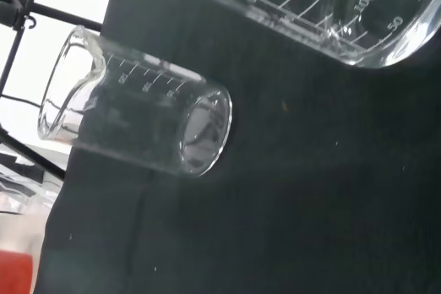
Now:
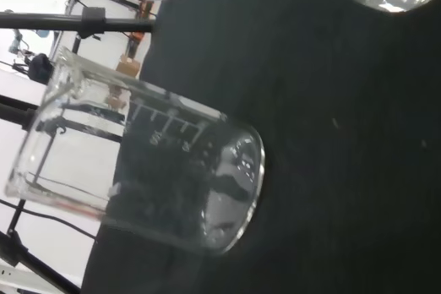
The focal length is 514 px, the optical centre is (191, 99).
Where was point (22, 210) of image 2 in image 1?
[1, 96]
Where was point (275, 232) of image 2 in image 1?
[237, 174]
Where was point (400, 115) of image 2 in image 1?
[327, 117]
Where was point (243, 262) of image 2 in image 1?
[213, 188]
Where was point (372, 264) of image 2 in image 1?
[298, 210]
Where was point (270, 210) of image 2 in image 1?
[235, 157]
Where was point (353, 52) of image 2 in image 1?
[304, 55]
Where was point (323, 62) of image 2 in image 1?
[282, 52]
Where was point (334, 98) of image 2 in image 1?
[287, 87]
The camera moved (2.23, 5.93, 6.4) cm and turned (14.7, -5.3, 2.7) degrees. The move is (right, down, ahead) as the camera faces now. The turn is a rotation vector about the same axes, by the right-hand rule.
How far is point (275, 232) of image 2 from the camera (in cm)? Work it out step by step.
Match in image 1: (237, 174)
Lens distortion: small
Corrected for the turn = (237, 174) rotated by (-14.7, 5.3, -2.7) degrees = (298, 316)
Disparity in y = 316 - 232 = 84 px
Pixels from centre = 316 - 99 = 217 px
Depth = (focal length * move down - pixels from centre * move ahead) / disparity = (514 * 5.93 - 217 * 6.4) / 84 = (3048.02 - 1388.8) / 84 = 1659.22 / 84 = 19.8 cm
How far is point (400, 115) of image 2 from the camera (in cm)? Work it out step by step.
Match in image 1: (327, 117)
Lens distortion: small
Corrected for the turn = (327, 117) rotated by (-14.7, 5.3, -2.7) degrees = (391, 248)
Disparity in y = 248 - 115 = 133 px
Pixels from centre = 248 - 99 = 149 px
Depth = (focal length * move down - pixels from centre * move ahead) / disparity = (514 * 5.93 - 149 * 6.4) / 133 = (3048.02 - 953.6) / 133 = 2094.42 / 133 = 15.7 cm
